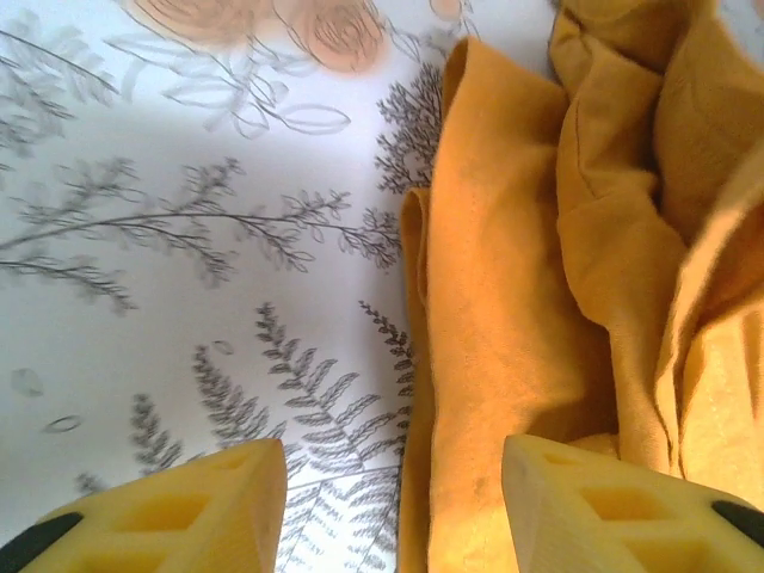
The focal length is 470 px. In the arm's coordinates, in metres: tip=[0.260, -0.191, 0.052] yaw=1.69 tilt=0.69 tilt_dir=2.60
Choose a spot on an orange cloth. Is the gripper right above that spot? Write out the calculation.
Orange cloth: at (587, 299)
Spot straight below the gripper: (325, 419)
Gap right in the image ≈ 0.068 m
Gap up in the image ≈ 0.033 m
Image right, in the arm's axes = (cos(yaw), sin(yaw)) = (cos(1.69), sin(1.69)) = (-0.119, 0.993)
Image up, in the arm's axes = (-sin(yaw), cos(yaw)) = (-0.993, -0.119)
Move = gap right · image right + gap up · image up = 0.068 · (-0.119, 0.993) + 0.033 · (-0.993, -0.119) = (-0.041, 0.064) m
New position = tip + move = (0.260, -0.191) + (-0.041, 0.064) = (0.219, -0.127) m
Length of the move = √((-0.041)² + 0.064²) = 0.076 m
Lined up (within 0.02 m)? 0.076 ≥ 0.02, so no
